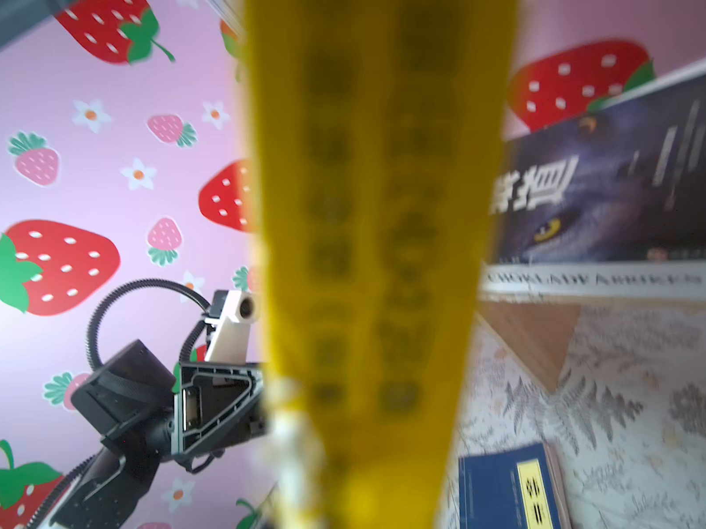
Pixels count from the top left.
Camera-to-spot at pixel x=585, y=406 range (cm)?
37.5 cm
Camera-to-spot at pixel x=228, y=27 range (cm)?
71.0 cm
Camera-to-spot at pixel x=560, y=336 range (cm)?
42.7 cm
